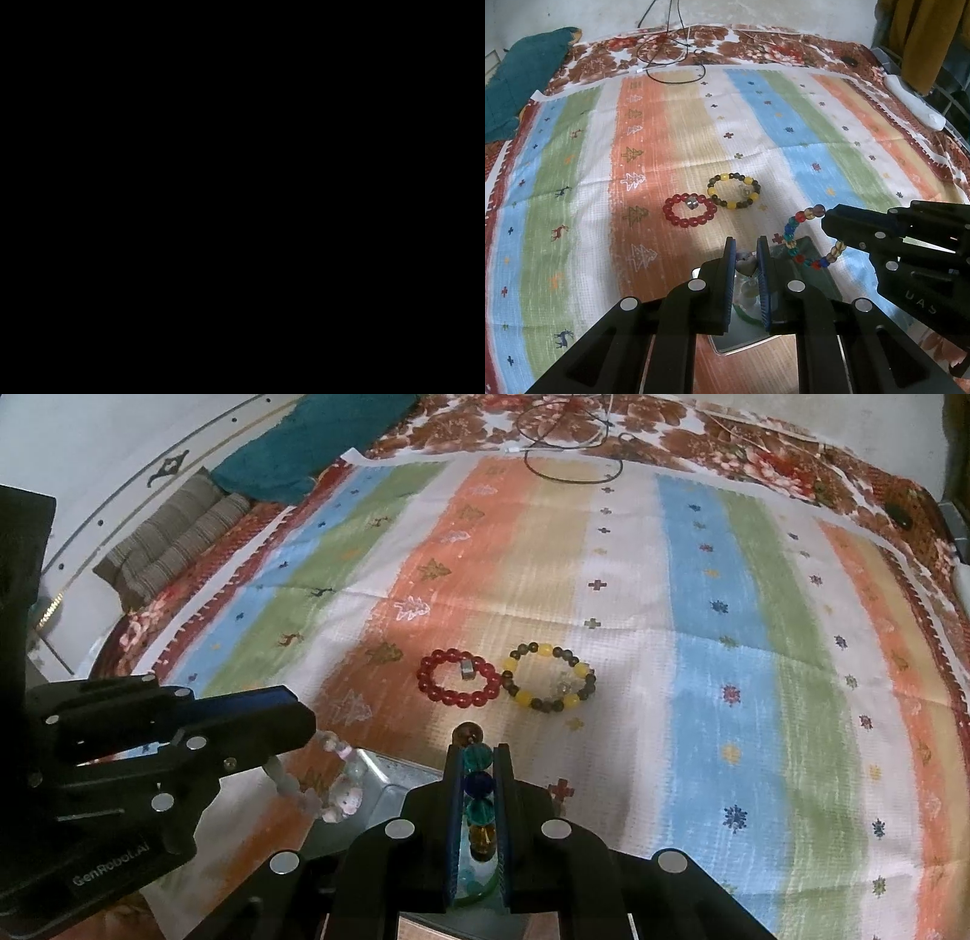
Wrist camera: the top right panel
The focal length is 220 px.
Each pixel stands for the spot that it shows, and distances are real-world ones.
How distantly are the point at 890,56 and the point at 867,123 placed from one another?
0.850 meters

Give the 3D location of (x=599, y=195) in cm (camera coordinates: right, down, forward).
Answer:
(-20.8, -0.1, 31.1)

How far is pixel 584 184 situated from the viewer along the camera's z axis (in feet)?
1.048

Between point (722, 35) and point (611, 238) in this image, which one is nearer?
point (611, 238)

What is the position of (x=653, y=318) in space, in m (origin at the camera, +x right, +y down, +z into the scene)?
(-0.027, 0.043, 0.066)

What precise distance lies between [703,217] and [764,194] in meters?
0.107

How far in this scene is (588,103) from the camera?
460 millimetres

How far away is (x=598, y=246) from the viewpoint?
10.30 inches

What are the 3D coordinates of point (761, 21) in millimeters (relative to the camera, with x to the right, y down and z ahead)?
(140, -834, 785)

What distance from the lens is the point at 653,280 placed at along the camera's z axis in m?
0.247

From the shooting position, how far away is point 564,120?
1.364ft

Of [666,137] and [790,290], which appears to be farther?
[666,137]

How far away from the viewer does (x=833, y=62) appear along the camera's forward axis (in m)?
0.799

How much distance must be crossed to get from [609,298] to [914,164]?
2.499 feet

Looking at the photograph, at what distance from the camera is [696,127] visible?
0.431m

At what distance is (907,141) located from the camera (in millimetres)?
534

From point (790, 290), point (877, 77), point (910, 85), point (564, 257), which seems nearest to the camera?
point (790, 290)

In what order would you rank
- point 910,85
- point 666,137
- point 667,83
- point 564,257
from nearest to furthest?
point 564,257
point 666,137
point 667,83
point 910,85

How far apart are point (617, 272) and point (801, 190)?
12.27 inches

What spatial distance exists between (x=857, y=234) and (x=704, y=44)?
86.2cm

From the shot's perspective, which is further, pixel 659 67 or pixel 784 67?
pixel 784 67

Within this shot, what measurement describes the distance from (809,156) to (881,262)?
1.149ft

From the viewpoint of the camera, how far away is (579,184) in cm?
31.9
